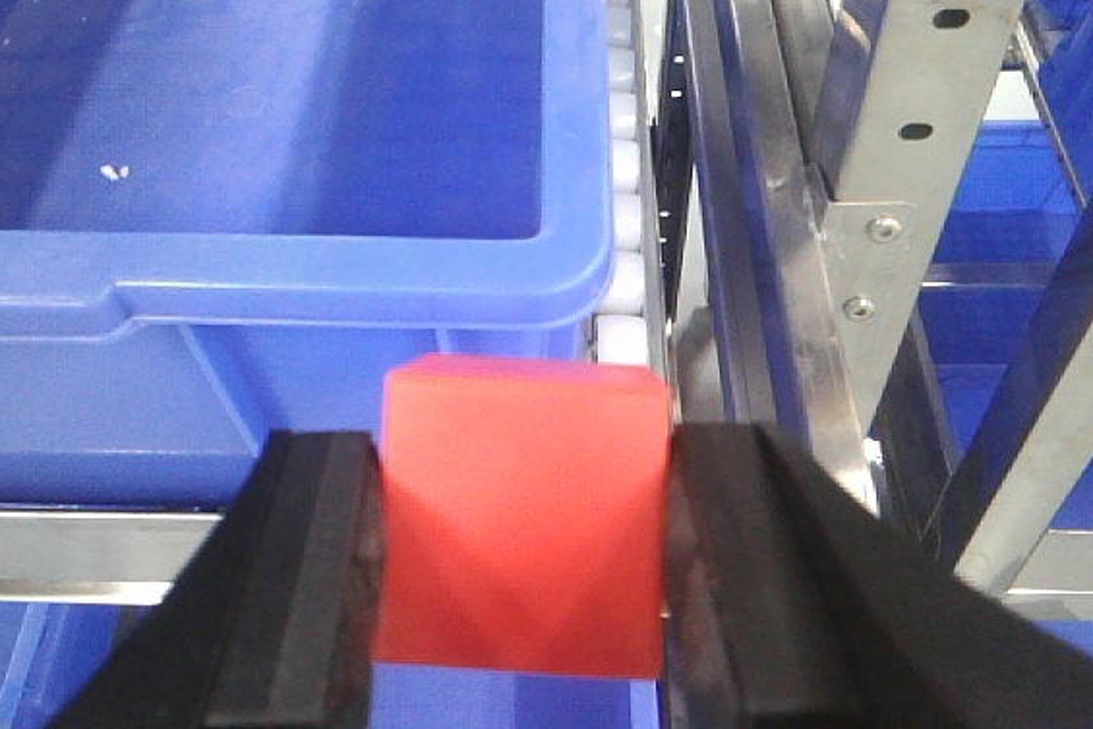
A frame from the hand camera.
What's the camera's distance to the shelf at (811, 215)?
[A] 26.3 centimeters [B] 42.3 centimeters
B
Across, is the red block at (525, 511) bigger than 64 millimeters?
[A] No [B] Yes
A
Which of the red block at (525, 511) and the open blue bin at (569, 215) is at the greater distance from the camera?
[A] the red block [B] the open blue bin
B
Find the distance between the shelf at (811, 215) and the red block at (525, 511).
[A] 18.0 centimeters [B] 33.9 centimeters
B
